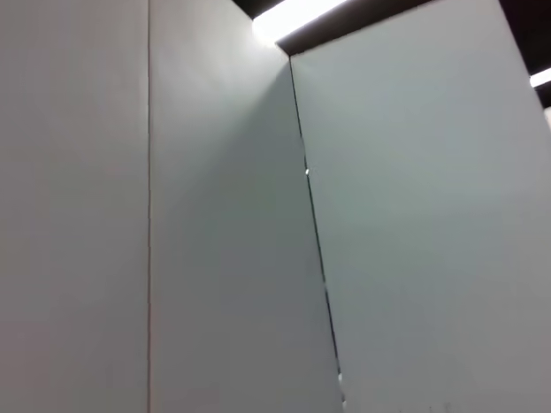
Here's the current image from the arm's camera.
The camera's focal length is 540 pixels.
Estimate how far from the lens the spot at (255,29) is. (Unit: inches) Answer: 39 in
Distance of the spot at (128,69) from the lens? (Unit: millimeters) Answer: 631 mm
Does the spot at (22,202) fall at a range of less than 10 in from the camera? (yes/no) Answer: No
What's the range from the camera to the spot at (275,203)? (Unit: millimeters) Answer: 845 mm
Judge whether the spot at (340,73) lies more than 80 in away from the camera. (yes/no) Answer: No
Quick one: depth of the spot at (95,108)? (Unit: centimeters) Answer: 56 cm
